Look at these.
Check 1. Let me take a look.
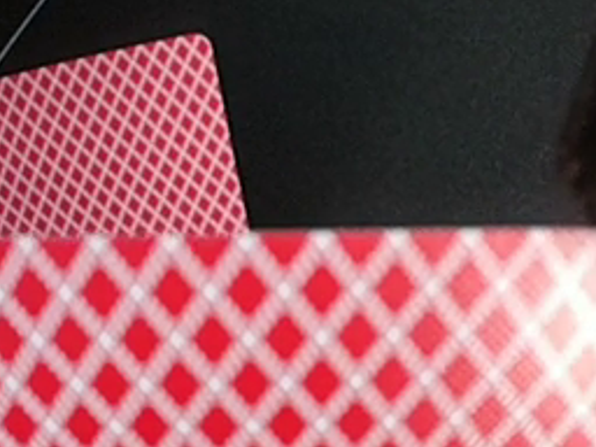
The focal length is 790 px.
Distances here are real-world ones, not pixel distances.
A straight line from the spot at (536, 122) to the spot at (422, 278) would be thirteen centimetres long.
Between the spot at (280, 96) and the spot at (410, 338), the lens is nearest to the spot at (410, 338).
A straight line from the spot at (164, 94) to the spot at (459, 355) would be twelve centimetres long.
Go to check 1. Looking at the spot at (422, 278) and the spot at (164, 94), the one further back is the spot at (164, 94).
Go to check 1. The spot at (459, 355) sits four centimetres from the camera.
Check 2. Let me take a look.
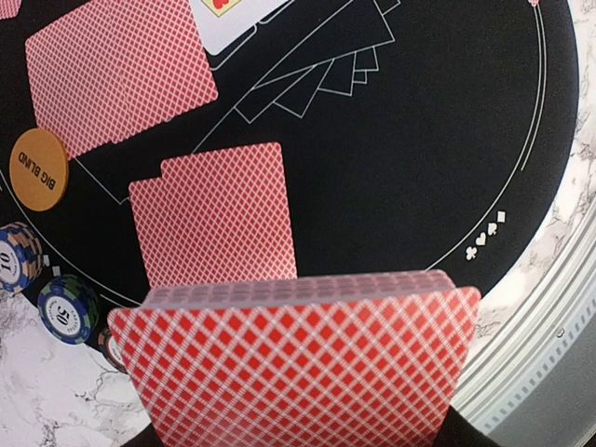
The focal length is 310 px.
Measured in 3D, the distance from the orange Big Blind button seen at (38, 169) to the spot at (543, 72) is thirty-three centimetres.
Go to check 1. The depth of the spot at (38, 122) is fifteen centimetres.
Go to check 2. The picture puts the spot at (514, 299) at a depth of twenty centimetres.
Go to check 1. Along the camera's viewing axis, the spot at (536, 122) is sixteen centimetres out.
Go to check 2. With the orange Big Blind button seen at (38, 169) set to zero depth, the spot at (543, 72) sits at two centimetres.
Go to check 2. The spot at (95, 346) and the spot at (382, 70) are twenty-five centimetres apart.
